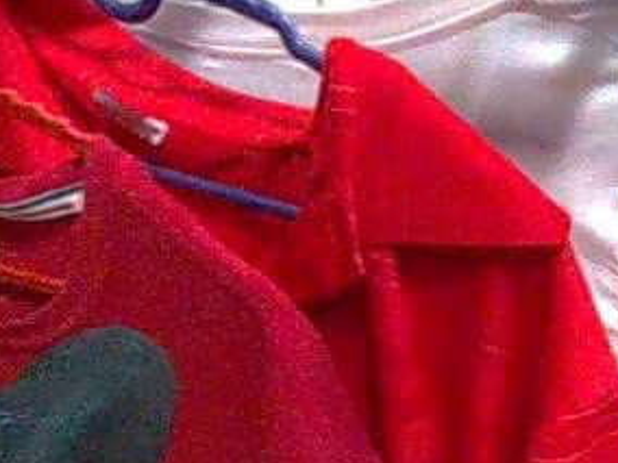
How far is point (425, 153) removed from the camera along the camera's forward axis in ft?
0.869

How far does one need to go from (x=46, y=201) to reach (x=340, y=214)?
89 millimetres

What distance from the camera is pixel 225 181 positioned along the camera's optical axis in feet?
1.025

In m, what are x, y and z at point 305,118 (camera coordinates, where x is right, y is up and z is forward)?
(-0.001, 0.039, 0.311)

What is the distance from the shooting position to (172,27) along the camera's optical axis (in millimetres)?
341

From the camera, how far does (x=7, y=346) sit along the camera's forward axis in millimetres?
312

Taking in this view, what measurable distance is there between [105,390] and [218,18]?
265 mm

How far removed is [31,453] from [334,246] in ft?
0.698

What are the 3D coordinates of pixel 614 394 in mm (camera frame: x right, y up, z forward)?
(97, -52, 273)

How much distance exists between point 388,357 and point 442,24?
0.127 m

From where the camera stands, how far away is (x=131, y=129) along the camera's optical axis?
32.6cm

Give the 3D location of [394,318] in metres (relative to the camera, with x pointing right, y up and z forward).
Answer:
(0.028, -0.028, 0.283)

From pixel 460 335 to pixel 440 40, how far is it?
11.6cm

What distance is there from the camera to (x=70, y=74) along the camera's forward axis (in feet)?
1.107

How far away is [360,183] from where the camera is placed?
275 millimetres

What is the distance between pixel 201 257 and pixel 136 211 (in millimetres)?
23

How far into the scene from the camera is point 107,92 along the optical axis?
0.332 metres

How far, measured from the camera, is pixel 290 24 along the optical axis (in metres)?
0.318
